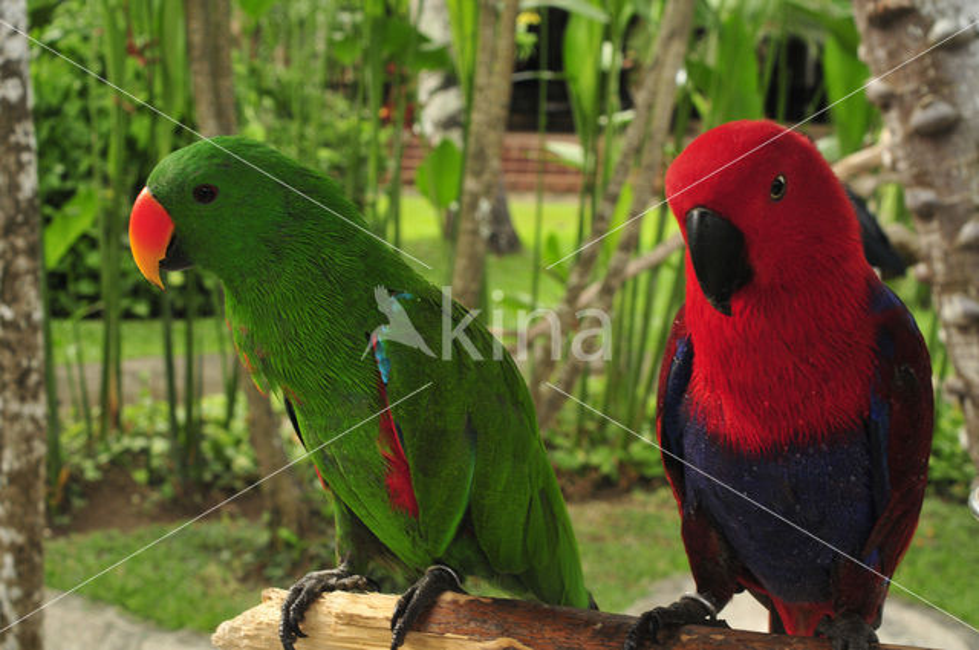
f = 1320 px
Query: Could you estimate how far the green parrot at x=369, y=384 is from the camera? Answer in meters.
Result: 0.621 m.
